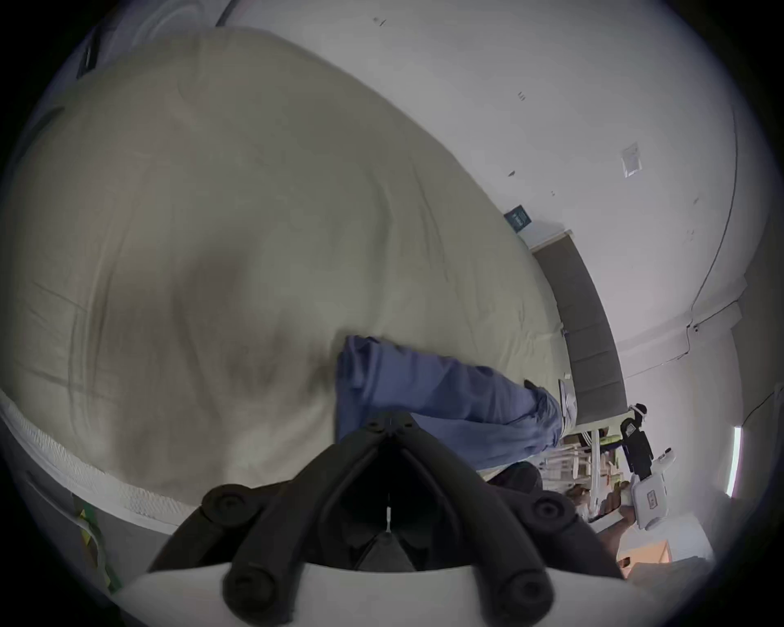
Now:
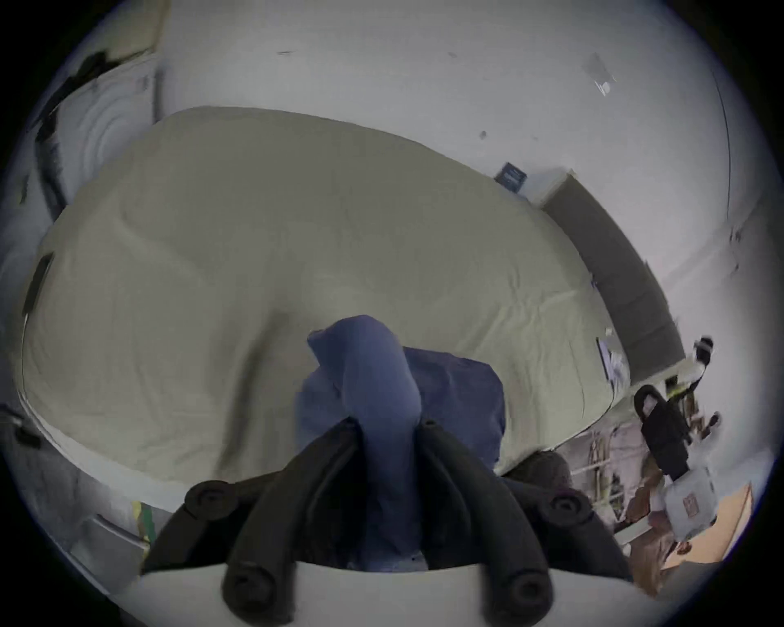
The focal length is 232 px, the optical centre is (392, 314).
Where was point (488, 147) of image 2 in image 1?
[511, 185]
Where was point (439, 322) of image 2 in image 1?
[488, 338]
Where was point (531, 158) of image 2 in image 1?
[543, 210]
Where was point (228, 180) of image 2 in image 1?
[318, 115]
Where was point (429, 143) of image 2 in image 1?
[464, 163]
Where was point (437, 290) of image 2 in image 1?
[486, 309]
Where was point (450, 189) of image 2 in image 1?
[483, 216]
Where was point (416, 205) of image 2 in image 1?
[468, 224]
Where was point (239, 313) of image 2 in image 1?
[351, 280]
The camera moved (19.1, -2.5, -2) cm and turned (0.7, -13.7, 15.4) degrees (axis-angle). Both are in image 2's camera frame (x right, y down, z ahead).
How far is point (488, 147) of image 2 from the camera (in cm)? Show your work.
Match in image 1: (511, 185)
Lens distortion: too large to triangulate
Depth ~ 92.1 cm
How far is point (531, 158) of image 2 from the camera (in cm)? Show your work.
Match in image 1: (543, 210)
Lens distortion: too large to triangulate
Depth ~ 95.2 cm
